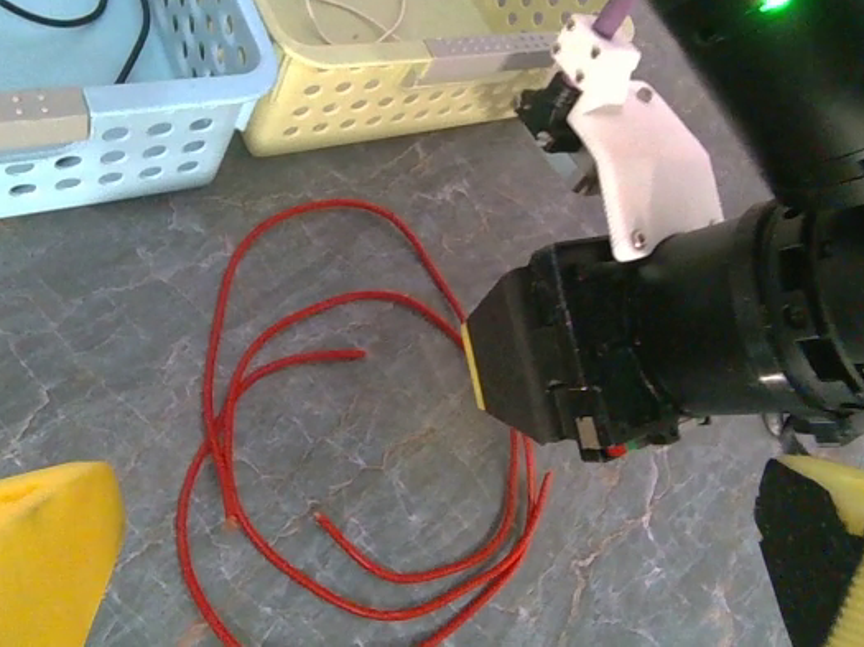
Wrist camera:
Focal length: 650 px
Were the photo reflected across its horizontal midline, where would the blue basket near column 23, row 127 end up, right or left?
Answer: left
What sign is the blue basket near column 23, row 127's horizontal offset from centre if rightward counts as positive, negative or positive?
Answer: negative
